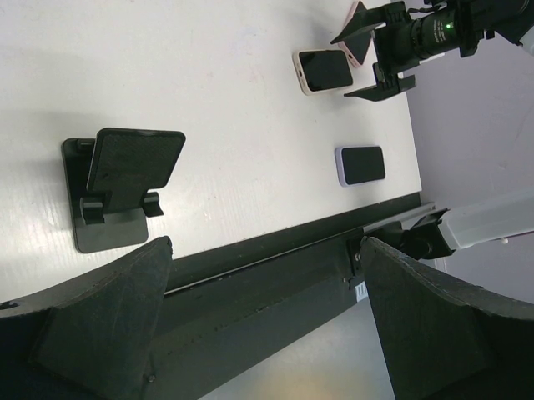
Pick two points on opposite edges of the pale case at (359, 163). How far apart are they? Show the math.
Actual span ≈ 7.0 cm
Edges: (357, 147), (363, 182)
Span in the image = sqrt((363 - 357)^2 + (182 - 147)^2) = 36 px
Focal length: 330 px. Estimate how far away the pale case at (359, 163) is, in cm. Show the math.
Distance from the camera = focal length * actual span / span in the image = 330 * 7.0 / 36 = 64.2 cm
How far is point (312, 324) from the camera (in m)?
0.52
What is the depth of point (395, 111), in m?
0.77
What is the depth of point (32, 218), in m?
0.29
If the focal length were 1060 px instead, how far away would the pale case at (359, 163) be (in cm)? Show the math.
Distance from the camera = focal length * actual span / span in the image = 1060 * 7.0 / 36 = 206.1 cm
